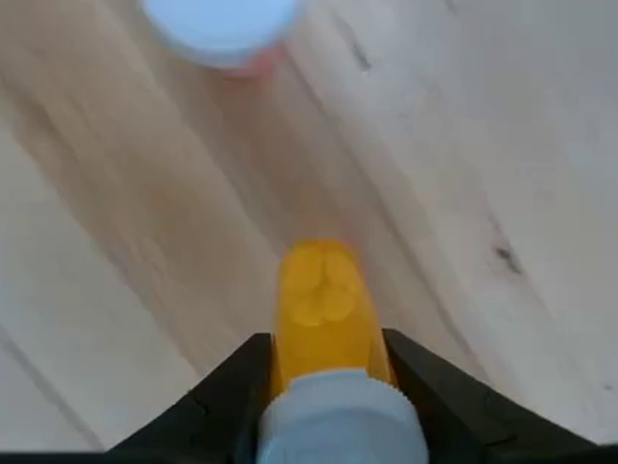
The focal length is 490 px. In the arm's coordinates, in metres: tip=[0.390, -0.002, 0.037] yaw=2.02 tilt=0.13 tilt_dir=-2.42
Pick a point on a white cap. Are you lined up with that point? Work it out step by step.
White cap: pixel (337, 436)
Spot straight below the gripper: (323, 353)
Error right in the picture ≈ 0.000 m
Error up in the picture ≈ 0.004 m
Picture right, in the arm's axes = (cos(yaw), sin(yaw)) = (cos(2.02), sin(2.02)) = (-0.434, 0.901)
Picture up, in the arm's axes = (-sin(yaw), cos(yaw)) = (-0.901, -0.434)
Move = error right * picture right + error up * picture up = 0.000 * (-0.434, 0.901) + 0.004 * (-0.901, -0.434) = (-0.004, -0.002) m
Goal = tip + move = (0.390, -0.002) + (-0.004, -0.002) = (0.386, -0.004) m
Length of the move = sqrt((-0.004)^2 + (-0.002)^2) = 0.004 m
Lined up (within 0.02 m)? 0.004 < 0.02, so yes
